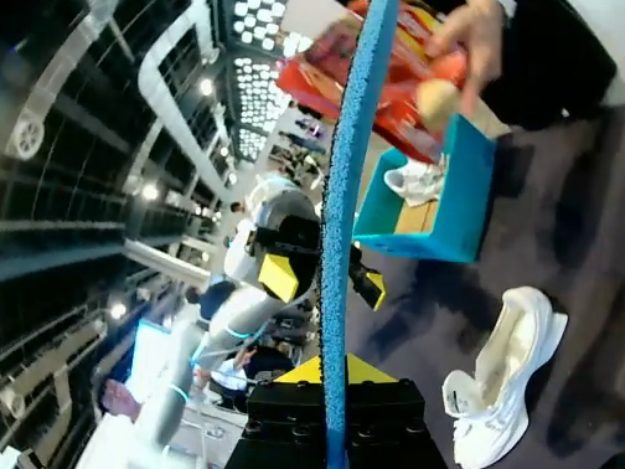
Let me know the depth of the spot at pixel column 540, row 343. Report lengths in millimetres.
213

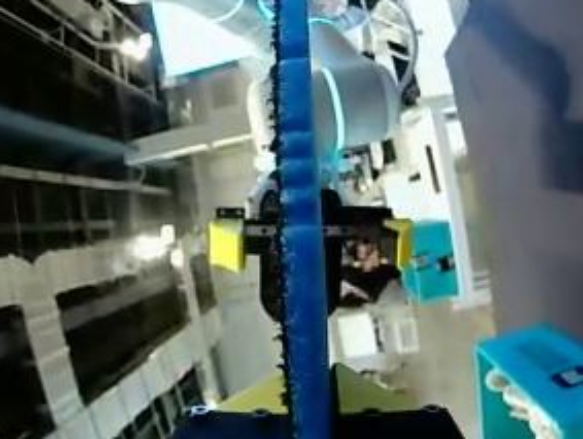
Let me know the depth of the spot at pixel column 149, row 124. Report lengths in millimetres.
7179

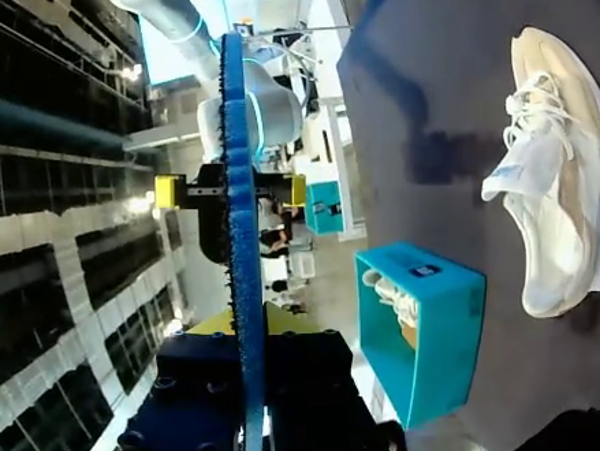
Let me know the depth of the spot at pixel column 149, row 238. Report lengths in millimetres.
7420

